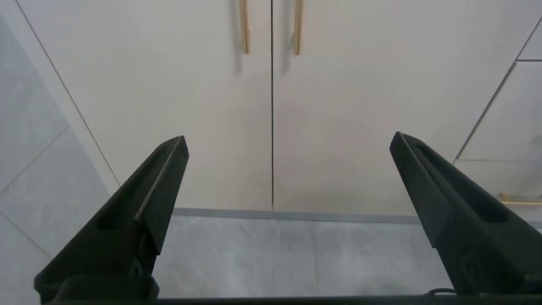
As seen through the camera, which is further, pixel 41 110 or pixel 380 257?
pixel 380 257

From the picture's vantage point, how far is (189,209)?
0.77 metres

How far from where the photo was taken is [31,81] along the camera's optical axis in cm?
47.4

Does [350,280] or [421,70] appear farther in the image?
[350,280]

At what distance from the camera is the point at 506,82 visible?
0.45 m

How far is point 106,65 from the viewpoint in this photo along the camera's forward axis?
46.8 cm

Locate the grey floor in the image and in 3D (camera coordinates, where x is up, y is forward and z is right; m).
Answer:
(254,254), at (-0.262, 0.725, -0.040)

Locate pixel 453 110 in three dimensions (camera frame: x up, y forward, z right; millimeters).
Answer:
(80, 493, 330)

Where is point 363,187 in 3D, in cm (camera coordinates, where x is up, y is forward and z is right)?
(-7.6, 64.1, 21.8)

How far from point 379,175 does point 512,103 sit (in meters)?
0.26

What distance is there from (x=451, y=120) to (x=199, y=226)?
65.7cm

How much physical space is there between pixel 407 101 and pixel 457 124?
0.12 metres

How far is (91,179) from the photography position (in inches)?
24.23

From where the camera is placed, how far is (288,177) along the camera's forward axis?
629mm

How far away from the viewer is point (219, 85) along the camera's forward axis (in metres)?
0.48

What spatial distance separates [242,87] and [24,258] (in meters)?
0.48

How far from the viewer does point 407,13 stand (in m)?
0.39

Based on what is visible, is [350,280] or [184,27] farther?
[350,280]
